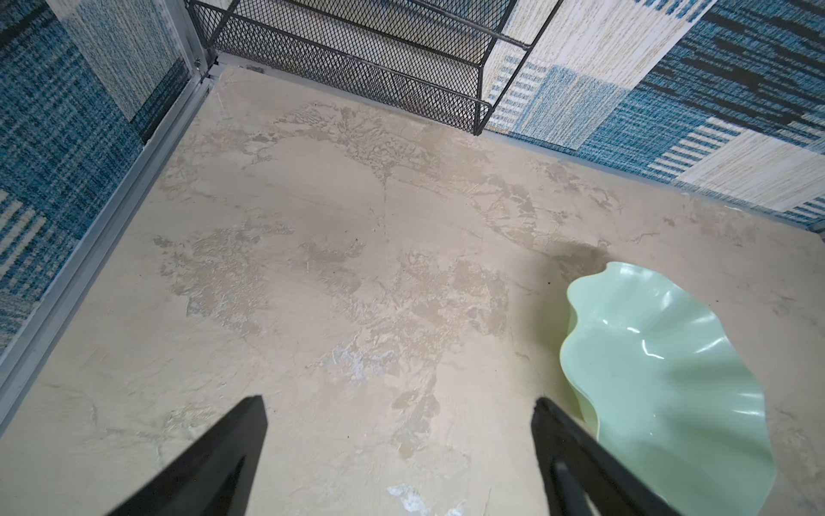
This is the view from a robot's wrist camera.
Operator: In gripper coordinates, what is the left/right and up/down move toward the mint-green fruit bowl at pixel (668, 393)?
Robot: right: 32 cm and down: 20 cm
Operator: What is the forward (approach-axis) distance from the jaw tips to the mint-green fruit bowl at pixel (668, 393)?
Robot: about 16 cm
